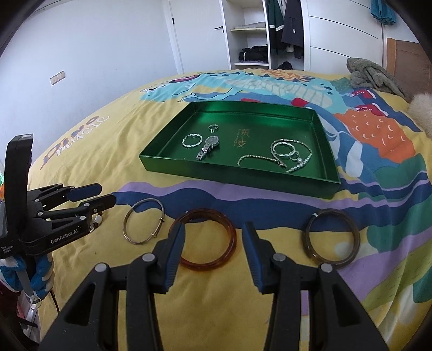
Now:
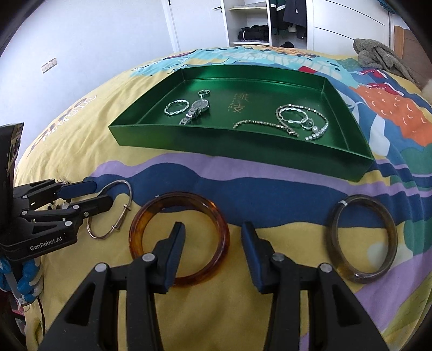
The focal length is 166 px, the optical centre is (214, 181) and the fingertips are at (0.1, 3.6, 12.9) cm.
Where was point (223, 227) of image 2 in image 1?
[233, 231]
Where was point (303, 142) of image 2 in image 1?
[288, 175]
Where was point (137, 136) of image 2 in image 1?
[164, 166]
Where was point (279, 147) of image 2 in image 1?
[271, 177]
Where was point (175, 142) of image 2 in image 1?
[194, 172]
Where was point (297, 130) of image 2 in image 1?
[286, 162]
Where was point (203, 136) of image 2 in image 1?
[216, 169]
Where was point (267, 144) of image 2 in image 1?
[262, 176]
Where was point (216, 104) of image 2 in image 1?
[224, 138]
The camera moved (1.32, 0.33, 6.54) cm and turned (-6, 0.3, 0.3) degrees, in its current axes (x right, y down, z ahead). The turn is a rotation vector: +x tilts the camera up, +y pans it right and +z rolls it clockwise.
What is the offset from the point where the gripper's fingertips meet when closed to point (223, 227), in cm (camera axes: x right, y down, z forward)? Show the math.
Match in image 1: (233, 231)
Lens distortion: too large to triangulate
Depth by eye: about 11.0 cm
Right of the camera: about 0.7 cm
Down from the camera: about 3.2 cm
Offset = (right, down, depth) - fingertips = (0.7, 3.2, 11.0) - (0.1, 3.6, 12.9) = (0.6, -0.4, -1.9) cm
If I closed now, would that point be between the fingertips? yes
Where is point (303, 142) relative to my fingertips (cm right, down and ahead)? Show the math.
Match in image 1: (288, 175)
Lens distortion: too large to triangulate
Depth by eye: about 11.5 cm
Right of the camera: about 7.0 cm
Down from the camera: about -3.1 cm
Offset = (right, down, depth) - fingertips = (7.0, -3.1, 11.5) - (0.1, 3.6, 12.9) = (6.9, -6.7, -1.4) cm
If I closed now, would that point be between the fingertips? no
